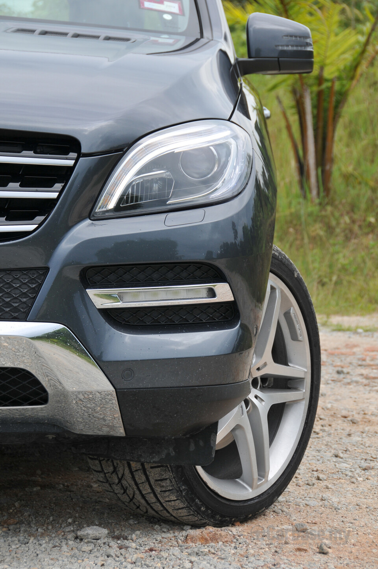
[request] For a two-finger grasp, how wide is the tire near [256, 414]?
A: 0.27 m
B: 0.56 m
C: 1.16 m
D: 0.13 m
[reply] A
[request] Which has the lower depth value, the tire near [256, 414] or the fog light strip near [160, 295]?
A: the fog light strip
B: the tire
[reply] A
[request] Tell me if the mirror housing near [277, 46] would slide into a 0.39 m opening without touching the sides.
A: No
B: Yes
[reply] B
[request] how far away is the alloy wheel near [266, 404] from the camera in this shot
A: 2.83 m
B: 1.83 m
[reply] A
